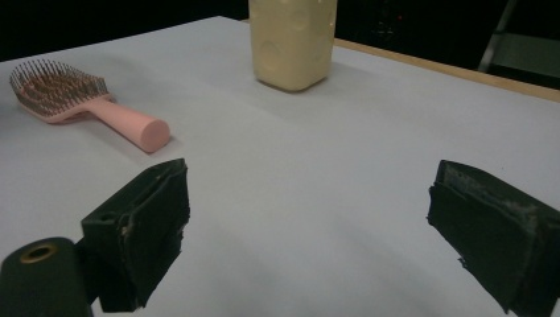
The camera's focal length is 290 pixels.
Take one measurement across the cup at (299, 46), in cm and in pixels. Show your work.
Actual span ≈ 9.7 cm
Edges: (251, 46), (333, 46)
Apparent span = 333 - 251 = 82 px
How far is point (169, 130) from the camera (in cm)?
26.3
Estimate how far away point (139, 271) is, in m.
0.07
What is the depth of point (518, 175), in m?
0.23
